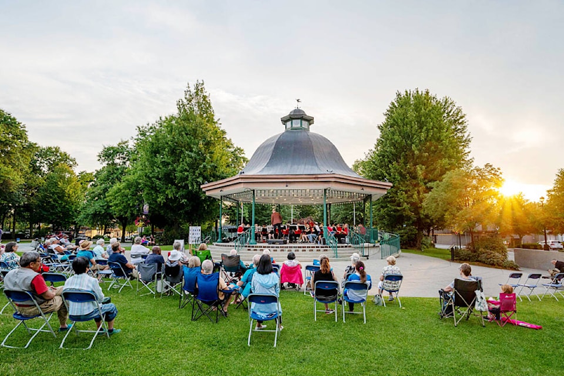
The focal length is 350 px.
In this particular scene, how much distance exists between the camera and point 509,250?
30219 millimetres

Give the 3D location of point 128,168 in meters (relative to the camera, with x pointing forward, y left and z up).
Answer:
(32.78, 14.54, 1.81)

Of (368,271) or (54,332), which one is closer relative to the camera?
(54,332)

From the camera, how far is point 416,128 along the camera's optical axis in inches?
1037

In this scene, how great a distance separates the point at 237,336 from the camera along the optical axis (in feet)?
17.2

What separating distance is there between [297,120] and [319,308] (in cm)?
1884

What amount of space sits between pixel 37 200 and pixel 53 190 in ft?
6.21

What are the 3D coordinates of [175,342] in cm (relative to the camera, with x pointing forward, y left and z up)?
(490, 150, -219)

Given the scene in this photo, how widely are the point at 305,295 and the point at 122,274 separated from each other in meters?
4.35

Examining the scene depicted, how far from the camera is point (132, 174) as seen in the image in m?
28.0

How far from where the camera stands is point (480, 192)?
1820cm

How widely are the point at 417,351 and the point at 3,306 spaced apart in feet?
24.4

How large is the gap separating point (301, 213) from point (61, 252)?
37.8 metres

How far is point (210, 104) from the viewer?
97.9 feet

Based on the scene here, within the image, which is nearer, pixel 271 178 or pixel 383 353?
pixel 383 353

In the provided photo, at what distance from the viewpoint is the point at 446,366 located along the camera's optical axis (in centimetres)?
428

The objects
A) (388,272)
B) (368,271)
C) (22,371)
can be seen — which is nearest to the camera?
(22,371)

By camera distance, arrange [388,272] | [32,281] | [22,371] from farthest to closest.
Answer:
[388,272]
[32,281]
[22,371]

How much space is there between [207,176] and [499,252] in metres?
18.8

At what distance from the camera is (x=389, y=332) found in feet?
18.2

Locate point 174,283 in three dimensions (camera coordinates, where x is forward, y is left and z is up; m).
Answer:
(7.86, 2.45, -2.17)

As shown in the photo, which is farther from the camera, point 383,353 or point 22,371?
point 383,353

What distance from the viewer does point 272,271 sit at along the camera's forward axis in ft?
18.9
